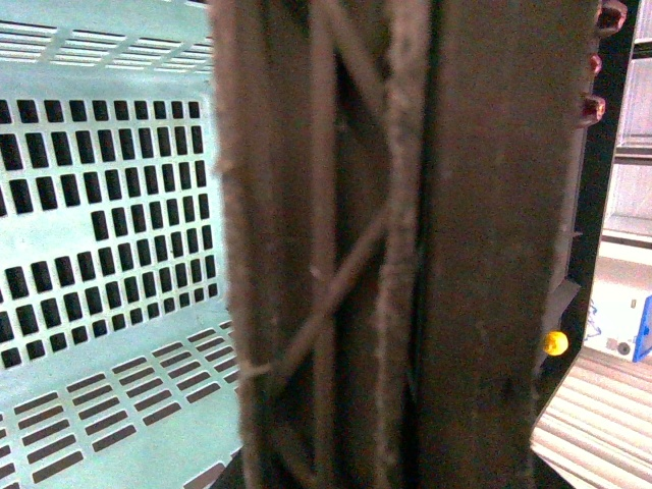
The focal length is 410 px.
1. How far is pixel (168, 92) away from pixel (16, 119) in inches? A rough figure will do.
That's roughly 4 in.
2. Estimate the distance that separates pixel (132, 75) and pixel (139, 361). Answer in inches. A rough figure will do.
Close to 8 in.
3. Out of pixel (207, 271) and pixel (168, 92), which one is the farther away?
I think pixel (207, 271).
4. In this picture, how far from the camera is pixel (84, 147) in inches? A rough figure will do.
Roughly 10 in.
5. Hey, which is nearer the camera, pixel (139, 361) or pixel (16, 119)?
Pixel (16, 119), I think.
